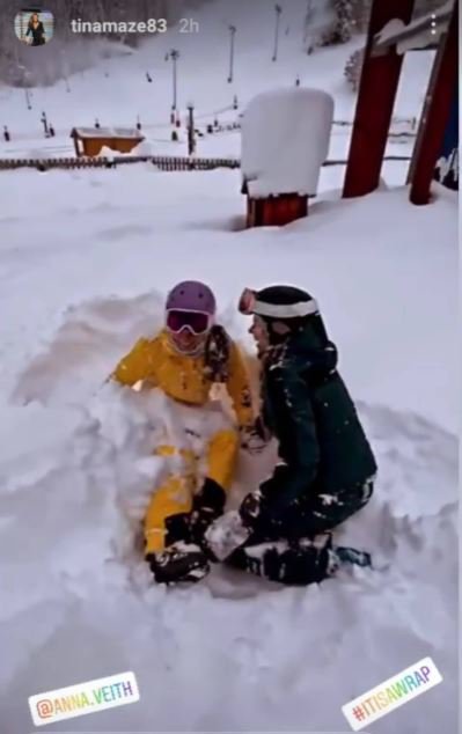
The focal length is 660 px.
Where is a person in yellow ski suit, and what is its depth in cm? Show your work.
Pixel: (189, 386)
Edges: (182, 580), (196, 281)
Size in pixels = √((196 − 182)² + (580 − 281)²) = 299 px
Actual size ≈ 137.6 cm
Distance = focal length × actual size ÷ size in pixels = 660 × 137.6 ÷ 299 = 303.7 cm
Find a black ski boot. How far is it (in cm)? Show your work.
Pixel: (178, 564)
Edges: (149, 565), (207, 562)
Size in pixels = √((207 − 149)² + (565 − 562)²) = 58 px
Actual size ≈ 22.6 cm
Distance = focal length × actual size ÷ size in pixels = 660 × 22.6 ÷ 58 = 257.2 cm
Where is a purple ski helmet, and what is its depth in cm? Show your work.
Pixel: (191, 298)
Edges: (168, 295), (215, 301)
Size in pixels = √((215 − 168)² + (301 − 295)²) = 47 px
Actual size ≈ 21.9 cm
Distance = focal length × actual size ÷ size in pixels = 660 × 21.9 ÷ 47 = 307.5 cm
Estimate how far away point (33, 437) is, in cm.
298.1
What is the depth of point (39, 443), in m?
2.939
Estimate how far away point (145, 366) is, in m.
3.244
